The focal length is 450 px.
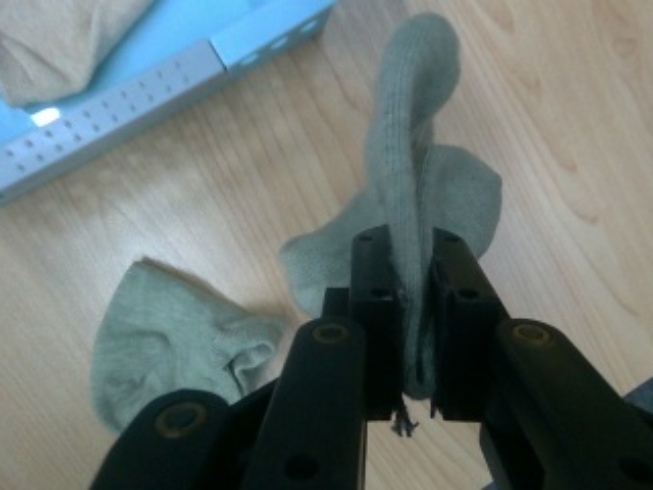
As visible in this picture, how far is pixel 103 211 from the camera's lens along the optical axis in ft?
0.714

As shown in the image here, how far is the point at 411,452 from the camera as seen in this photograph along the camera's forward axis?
0.818 feet

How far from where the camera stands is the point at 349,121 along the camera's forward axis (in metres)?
0.225

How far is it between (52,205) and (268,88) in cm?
11.5

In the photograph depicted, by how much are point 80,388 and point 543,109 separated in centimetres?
28.1

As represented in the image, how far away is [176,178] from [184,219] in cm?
2.0

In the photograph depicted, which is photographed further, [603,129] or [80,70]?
[603,129]

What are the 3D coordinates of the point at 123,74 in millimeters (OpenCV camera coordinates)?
(-92, -78, 209)

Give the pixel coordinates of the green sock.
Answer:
[409, 174]

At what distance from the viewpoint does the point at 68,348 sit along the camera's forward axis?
0.223 metres

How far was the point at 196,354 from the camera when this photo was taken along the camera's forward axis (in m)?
0.216

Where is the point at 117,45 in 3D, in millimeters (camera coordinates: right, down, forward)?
(-94, -90, 207)

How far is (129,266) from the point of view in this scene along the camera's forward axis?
222 millimetres

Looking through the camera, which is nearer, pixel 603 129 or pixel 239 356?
pixel 239 356

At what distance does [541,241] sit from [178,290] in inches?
7.71

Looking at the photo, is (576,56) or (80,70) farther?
(576,56)

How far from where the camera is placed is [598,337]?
0.255 m

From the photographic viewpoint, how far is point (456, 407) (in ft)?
0.265
